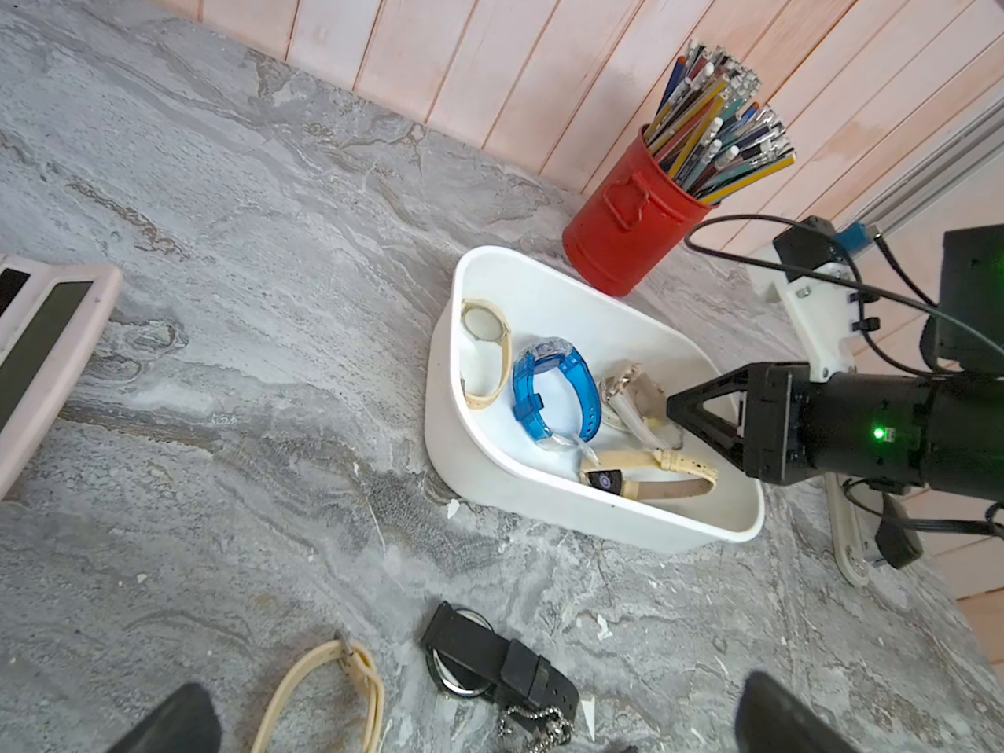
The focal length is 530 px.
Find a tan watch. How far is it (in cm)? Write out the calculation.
Location: (612, 457)
Opposite edges: (580, 476), (716, 474)
Apparent size = sqrt((716 - 580)^2 + (476 - 474)^2) = 136 px
True size: about 8.5 cm
Distance = focal length * true size / apparent size = 530 * 8.5 / 136 = 33.1 cm
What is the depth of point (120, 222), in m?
0.30
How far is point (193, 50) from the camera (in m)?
0.40
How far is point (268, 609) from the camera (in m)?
0.24
